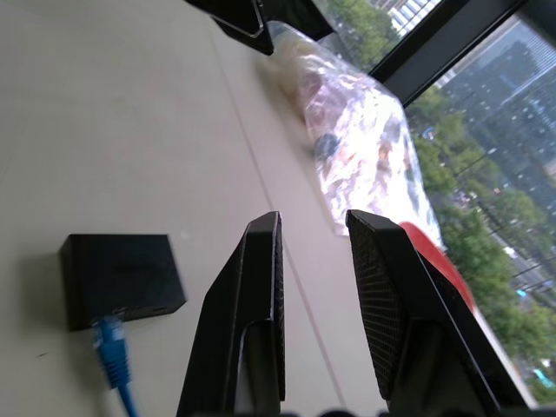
To fit around the box, the fingers should spread 5.5 centimetres.
The distance between the camera and the box comes out to 16.8 centimetres.
